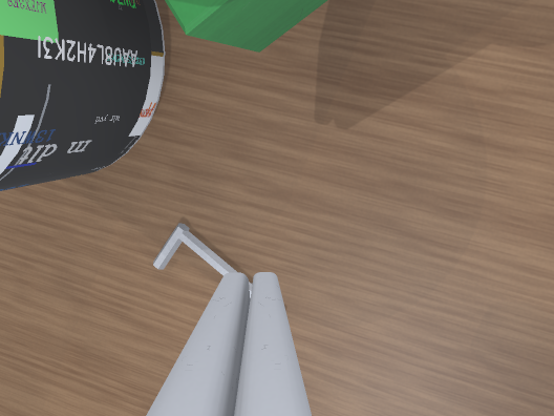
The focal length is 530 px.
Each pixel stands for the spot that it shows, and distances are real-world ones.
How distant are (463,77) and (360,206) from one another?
0.137ft

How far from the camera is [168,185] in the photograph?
0.16m

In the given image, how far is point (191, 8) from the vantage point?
105 mm

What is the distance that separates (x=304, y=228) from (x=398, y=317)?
0.04m

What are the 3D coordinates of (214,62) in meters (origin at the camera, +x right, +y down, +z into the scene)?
(-0.017, -0.040, 0.151)

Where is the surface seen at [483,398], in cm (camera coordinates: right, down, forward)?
(5.7, 5.3, 14.4)

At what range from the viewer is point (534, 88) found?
126 mm

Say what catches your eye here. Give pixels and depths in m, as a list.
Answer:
- hex key (195, 246): 0.160 m

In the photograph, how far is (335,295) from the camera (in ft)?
0.50

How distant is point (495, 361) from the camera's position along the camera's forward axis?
0.14 metres

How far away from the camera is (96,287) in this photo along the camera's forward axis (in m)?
0.18

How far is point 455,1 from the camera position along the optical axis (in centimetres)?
12.8

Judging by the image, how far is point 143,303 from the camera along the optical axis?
6.86 inches
